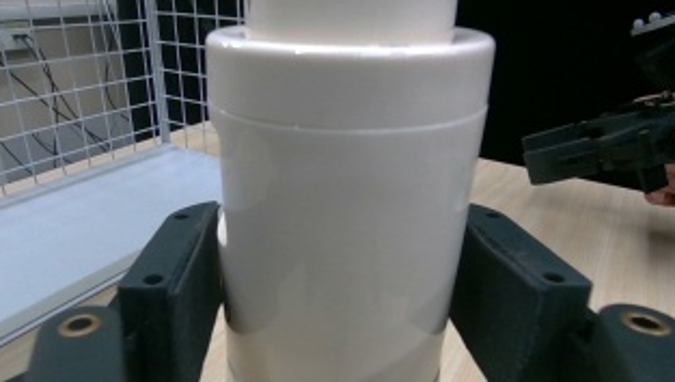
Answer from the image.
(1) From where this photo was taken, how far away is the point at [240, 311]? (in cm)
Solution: Roughly 8.2 centimeters.
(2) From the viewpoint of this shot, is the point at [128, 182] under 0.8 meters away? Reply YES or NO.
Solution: YES.
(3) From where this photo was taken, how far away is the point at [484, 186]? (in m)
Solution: Roughly 0.447 meters.
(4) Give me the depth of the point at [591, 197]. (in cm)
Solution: Roughly 43.5 centimeters.
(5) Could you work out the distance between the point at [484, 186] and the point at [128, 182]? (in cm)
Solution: Roughly 31.7 centimeters.
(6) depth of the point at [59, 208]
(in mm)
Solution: Roughly 329 millimeters.
